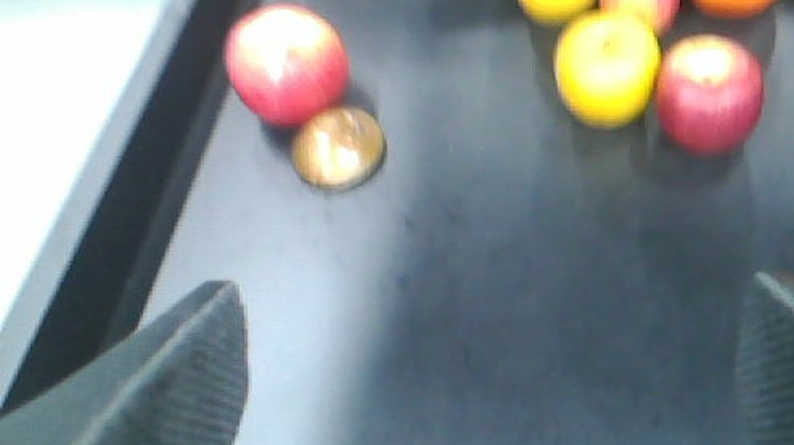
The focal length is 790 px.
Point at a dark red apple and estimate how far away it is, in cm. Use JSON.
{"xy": [286, 61], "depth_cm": 60.7}
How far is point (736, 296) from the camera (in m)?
0.520
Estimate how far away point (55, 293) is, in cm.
50.2
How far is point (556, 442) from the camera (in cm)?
46.7
